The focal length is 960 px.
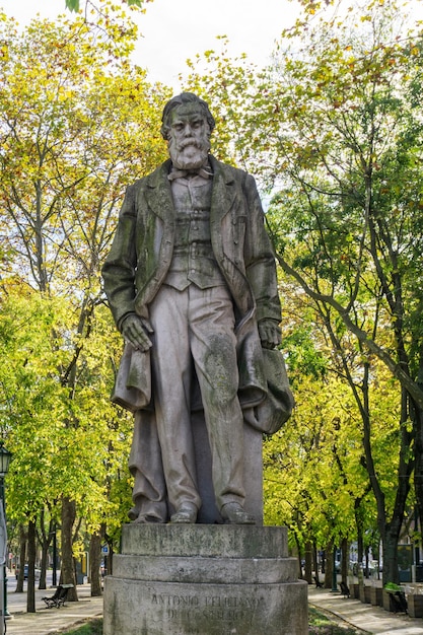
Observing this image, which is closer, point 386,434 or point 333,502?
point 386,434

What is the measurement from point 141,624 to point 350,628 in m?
16.9

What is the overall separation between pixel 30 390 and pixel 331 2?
51.7 ft

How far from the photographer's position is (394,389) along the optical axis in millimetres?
32281

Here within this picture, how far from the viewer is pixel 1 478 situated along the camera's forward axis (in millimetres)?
19969

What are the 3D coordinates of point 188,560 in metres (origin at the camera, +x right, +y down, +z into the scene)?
(-0.14, 1.45, 5.72)

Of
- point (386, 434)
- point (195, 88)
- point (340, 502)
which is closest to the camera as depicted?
point (195, 88)

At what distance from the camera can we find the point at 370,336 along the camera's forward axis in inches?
960

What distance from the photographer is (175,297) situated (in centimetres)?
657

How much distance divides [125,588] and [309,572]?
46.8 meters

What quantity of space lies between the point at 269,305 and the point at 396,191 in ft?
47.6

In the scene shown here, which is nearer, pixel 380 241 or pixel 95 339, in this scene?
pixel 380 241

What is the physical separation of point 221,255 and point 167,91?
77.0ft

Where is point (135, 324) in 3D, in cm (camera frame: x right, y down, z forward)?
(-52, 4, 652)

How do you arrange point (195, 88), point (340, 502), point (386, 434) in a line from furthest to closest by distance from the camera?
point (340, 502) → point (386, 434) → point (195, 88)

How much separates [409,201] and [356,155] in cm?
279

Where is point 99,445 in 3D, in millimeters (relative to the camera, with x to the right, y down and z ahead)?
(-3355, 3858, 28781)

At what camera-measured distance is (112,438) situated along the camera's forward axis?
29.8 m

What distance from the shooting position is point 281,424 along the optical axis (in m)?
6.67

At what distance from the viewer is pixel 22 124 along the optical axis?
29.5 metres

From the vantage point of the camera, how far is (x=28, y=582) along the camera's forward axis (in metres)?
32.1

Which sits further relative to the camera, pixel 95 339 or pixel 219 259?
pixel 95 339

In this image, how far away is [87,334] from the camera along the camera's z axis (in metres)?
31.6
